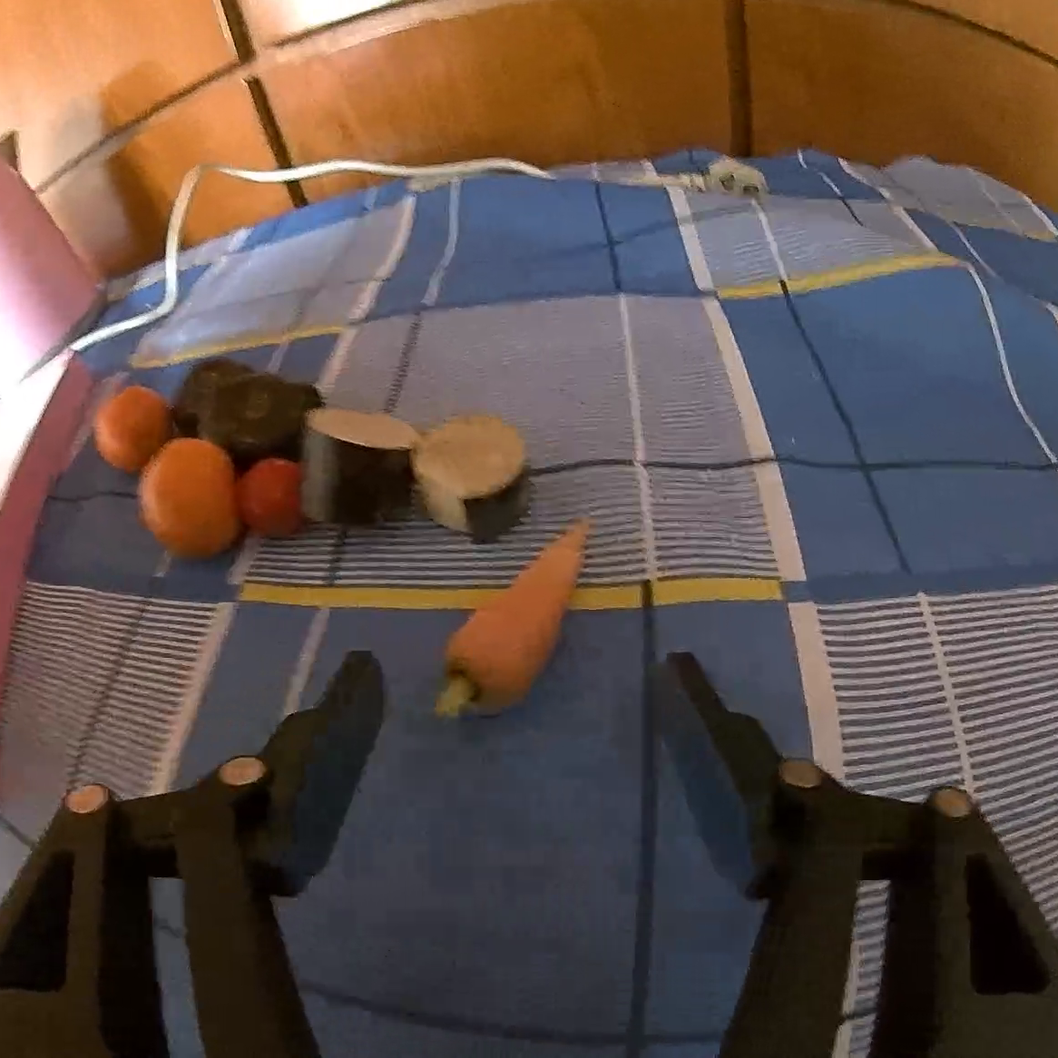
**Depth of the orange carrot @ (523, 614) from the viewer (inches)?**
That's 5.0in.

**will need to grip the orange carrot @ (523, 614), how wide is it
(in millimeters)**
I'd put it at 20mm.

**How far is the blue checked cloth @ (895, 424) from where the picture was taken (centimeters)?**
It's roughly 16.3cm from the lens.

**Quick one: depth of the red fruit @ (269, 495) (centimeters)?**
16.2cm or so.

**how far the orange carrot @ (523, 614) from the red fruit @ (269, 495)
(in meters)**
That's roughly 0.091m.

